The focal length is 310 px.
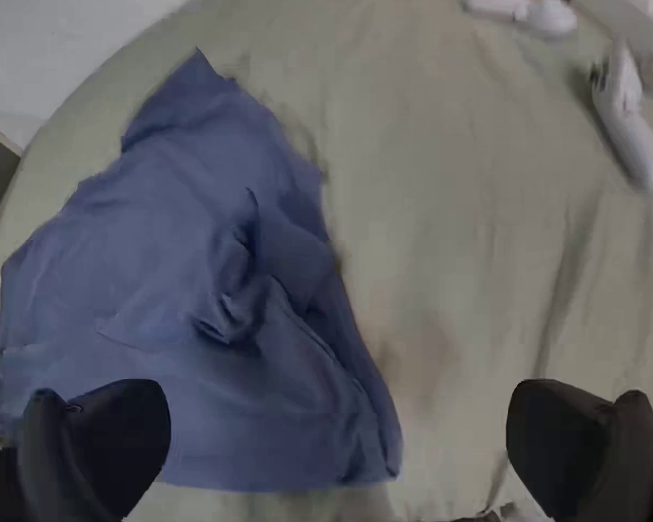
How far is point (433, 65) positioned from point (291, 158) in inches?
6.53

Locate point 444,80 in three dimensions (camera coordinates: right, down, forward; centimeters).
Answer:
(10.6, -16.1, 23.0)

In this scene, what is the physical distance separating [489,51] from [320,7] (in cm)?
26.6

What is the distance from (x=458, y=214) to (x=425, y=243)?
0.102 feet

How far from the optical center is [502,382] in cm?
14.9

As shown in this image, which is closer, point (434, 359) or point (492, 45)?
point (434, 359)

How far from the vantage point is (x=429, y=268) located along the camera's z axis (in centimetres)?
18.4

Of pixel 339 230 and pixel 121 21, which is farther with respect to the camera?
pixel 121 21

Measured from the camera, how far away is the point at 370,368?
174 mm

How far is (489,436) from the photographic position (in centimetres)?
14.1

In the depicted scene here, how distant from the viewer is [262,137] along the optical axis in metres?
0.25

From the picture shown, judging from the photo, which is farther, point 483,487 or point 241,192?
point 241,192

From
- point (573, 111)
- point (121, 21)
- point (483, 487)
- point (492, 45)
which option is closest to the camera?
point (483, 487)

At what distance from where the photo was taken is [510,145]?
19.3 centimetres

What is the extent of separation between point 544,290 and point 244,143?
0.26m

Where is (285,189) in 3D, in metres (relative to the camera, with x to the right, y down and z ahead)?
(-0.032, -0.054, 0.229)

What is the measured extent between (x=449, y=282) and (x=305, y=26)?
0.38m

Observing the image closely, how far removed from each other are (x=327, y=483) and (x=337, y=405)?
5.4 centimetres

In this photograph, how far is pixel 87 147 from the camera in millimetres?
425

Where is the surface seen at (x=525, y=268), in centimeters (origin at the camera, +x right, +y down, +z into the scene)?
(12.3, 0.6, 16.5)

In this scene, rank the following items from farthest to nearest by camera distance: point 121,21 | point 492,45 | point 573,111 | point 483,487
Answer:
point 121,21 > point 492,45 > point 573,111 > point 483,487

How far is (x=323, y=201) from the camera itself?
22.3 centimetres

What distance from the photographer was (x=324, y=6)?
13.52 inches
